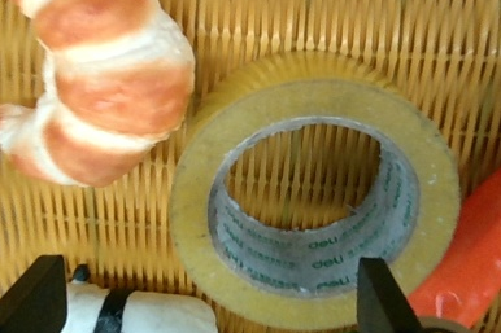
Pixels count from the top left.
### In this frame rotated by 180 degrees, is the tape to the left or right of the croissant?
left

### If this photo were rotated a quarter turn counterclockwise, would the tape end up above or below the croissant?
above

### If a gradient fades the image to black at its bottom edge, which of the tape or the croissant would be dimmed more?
the tape

